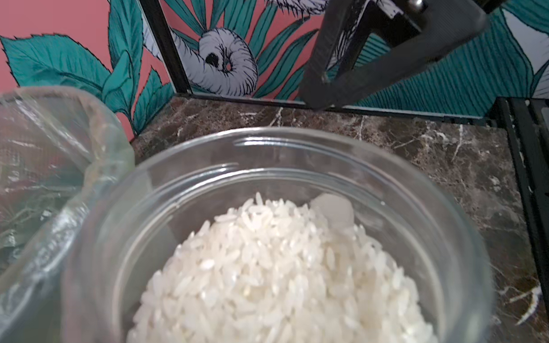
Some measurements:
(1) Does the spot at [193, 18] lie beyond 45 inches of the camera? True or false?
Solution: False.
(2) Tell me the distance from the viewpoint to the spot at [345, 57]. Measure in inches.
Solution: Around 5.6 inches.
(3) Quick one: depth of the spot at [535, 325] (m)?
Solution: Somewhere near 0.336 metres.
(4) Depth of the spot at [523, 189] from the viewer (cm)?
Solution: Approximately 43.6 centimetres.
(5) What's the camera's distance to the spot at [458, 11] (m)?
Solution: I'd estimate 0.106 metres.
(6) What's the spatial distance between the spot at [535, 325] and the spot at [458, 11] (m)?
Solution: Straight line: 0.376 metres.
